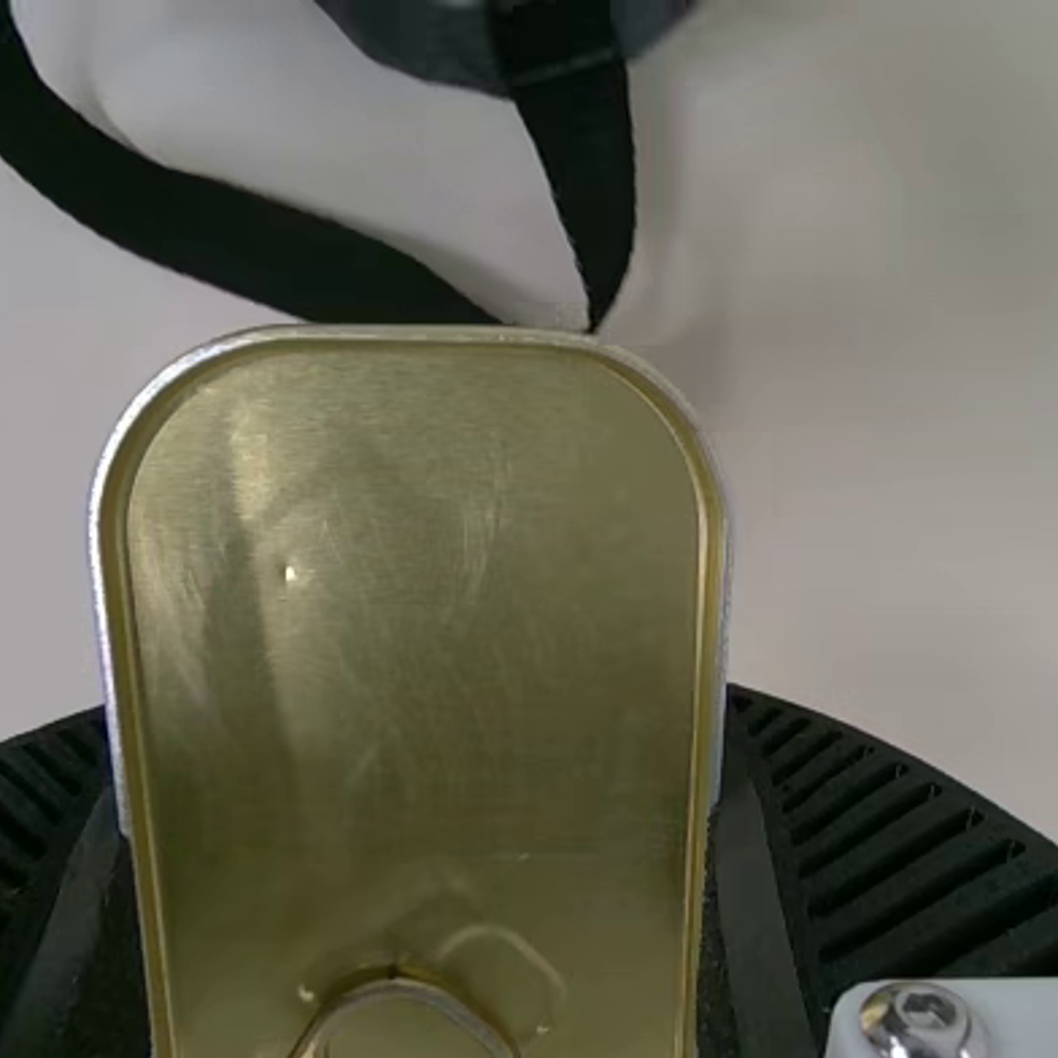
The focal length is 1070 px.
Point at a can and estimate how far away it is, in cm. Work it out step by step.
Pixel: (414, 565)
Endpoints: (122, 809), (708, 809)
Apparent span = 708 - 122 = 586 px
True span ~ 5.3 cm
Depth = focal length * true span / apparent span = 1070 * 5.3 / 586 = 9.7 cm
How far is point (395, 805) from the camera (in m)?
0.097
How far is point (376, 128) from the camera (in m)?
0.260
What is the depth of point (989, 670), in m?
0.253
